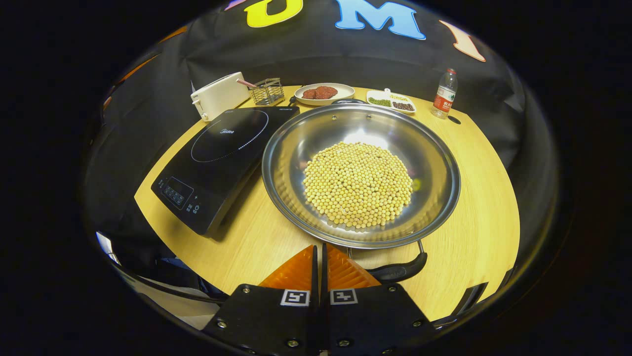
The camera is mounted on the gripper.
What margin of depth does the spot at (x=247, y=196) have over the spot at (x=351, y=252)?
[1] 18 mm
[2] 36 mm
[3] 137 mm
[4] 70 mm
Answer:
[4]
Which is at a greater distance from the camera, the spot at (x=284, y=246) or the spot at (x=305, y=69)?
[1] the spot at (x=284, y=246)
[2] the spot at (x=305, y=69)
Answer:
[2]
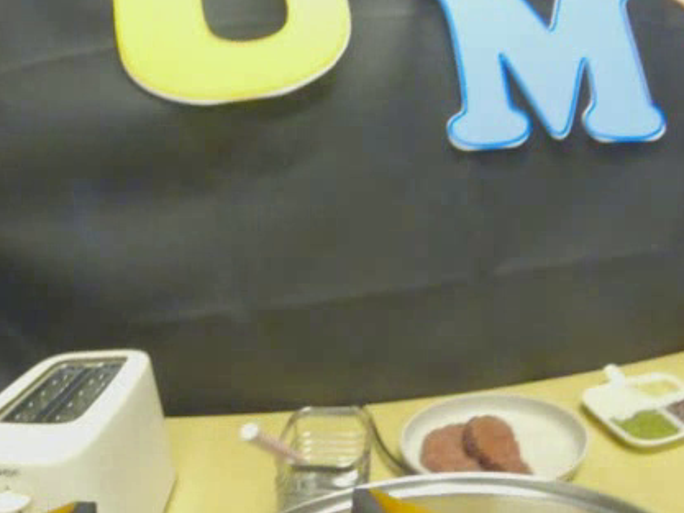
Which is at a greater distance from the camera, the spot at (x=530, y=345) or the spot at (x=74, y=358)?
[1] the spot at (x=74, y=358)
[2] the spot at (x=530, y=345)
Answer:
[2]
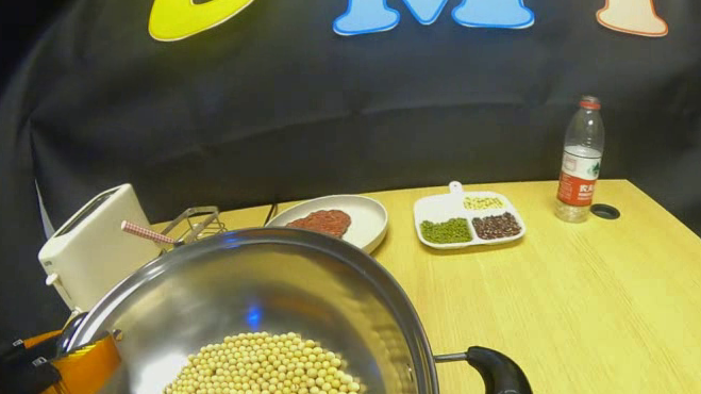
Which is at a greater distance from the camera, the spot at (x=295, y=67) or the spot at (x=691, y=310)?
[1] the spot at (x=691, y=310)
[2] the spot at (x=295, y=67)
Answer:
[2]
